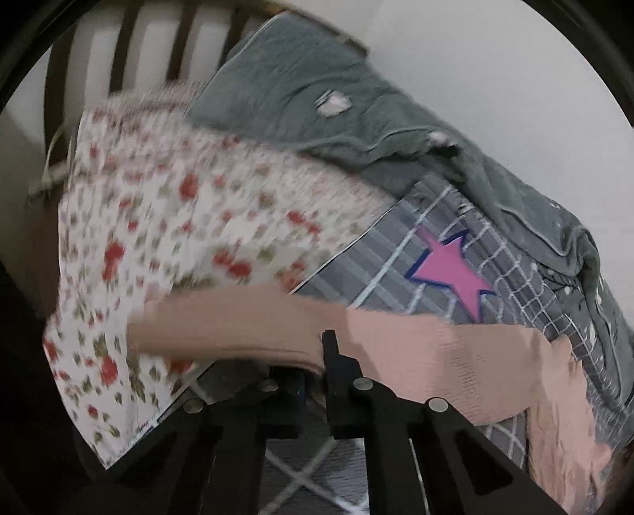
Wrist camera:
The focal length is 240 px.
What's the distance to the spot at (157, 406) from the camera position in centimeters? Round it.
10 cm

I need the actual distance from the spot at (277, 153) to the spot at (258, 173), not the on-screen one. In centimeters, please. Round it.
10 cm

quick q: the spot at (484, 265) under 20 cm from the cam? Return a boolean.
False

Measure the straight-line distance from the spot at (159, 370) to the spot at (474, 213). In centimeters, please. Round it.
41 cm

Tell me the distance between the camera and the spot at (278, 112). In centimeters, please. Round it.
36 cm

